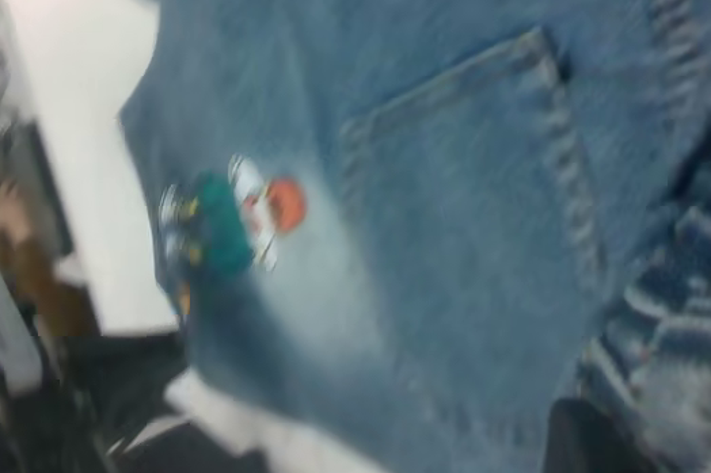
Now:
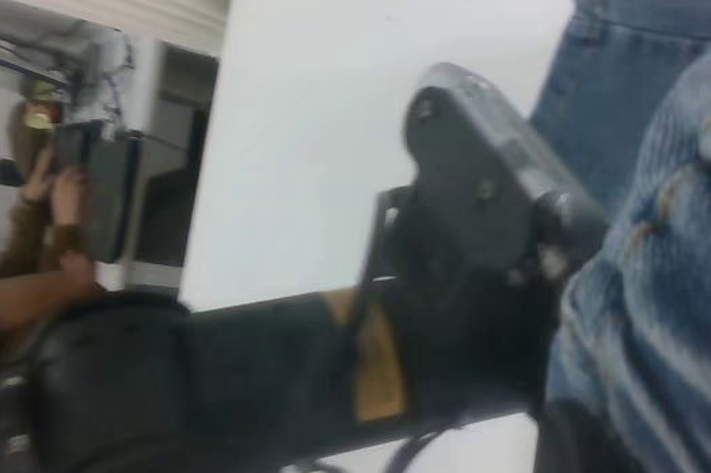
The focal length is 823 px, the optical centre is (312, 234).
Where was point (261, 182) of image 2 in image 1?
[66, 98]
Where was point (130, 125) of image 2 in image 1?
[25, 116]
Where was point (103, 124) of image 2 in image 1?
[11, 127]
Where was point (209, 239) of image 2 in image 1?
[68, 183]
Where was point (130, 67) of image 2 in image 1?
[3, 59]
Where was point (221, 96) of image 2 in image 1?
[14, 32]
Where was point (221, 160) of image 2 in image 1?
[41, 97]
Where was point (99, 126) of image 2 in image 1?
[9, 132]
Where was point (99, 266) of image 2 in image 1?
[62, 264]
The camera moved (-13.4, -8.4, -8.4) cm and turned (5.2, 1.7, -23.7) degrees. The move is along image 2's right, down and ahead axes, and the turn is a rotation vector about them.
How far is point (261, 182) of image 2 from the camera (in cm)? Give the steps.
Same point in image 1: (66, 98)
Lens distortion: small
With the camera's turn undone = (66, 98) rotated by (-5.2, -1.7, 23.7) degrees = (104, 80)
Parallax in x = 104 - 261 = -157 px
Pixels from centre = 104 - 312 = -208 px
Depth = (focal length * move right - pixels from centre * move ahead) / parallax = (823 * (-13.4) - (-208) * (-8.4)) / (-157) = (-11028.2 - 1747.2) / (-157) = -12775.4 / (-157) = 81.4 cm
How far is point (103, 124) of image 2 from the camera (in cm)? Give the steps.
Same point in image 1: (11, 127)
Lens distortion: small
With the camera's turn undone = (11, 127) rotated by (-5.2, -1.7, 23.7) degrees = (41, 83)
Parallax in x = 41 - 103 = -62 px
Pixels from centre = 41 - 312 = -271 px
Depth = (focal length * move right - pixels from centre * move ahead) / parallax = (823 * (-13.4) - (-271) * (-8.4)) / (-62) = (-11028.2 - 2276.4) / (-62) = -13304.6 / (-62) = 214.6 cm
